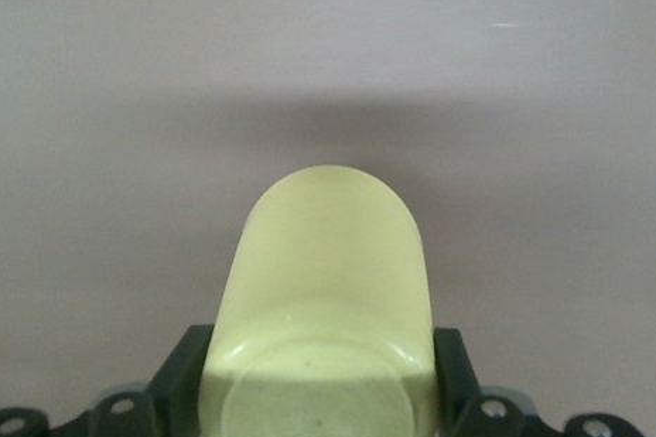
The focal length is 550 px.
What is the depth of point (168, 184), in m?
0.328
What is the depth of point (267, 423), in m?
0.125
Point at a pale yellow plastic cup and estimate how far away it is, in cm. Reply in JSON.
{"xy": [318, 386], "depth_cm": 12.3}
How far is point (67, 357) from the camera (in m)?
0.347
